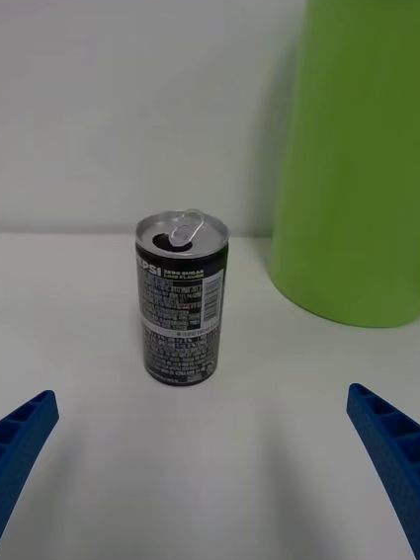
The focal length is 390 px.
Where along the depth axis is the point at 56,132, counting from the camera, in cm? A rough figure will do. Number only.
37
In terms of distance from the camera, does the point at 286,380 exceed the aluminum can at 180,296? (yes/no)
yes
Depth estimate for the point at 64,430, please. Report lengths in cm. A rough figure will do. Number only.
22
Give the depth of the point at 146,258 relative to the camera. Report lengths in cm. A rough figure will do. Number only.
21
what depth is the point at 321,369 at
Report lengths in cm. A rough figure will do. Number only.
28
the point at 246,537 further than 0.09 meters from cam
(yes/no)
yes
